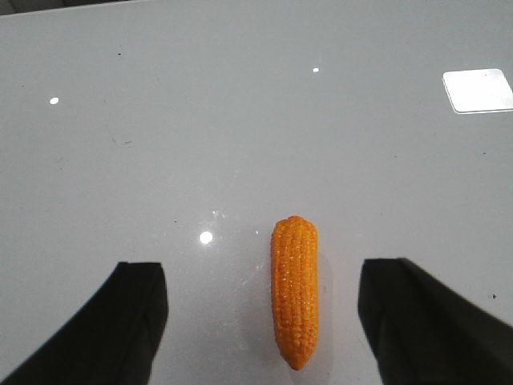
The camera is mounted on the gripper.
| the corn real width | 40 millimetres |
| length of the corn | 136 millimetres |
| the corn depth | 340 millimetres |
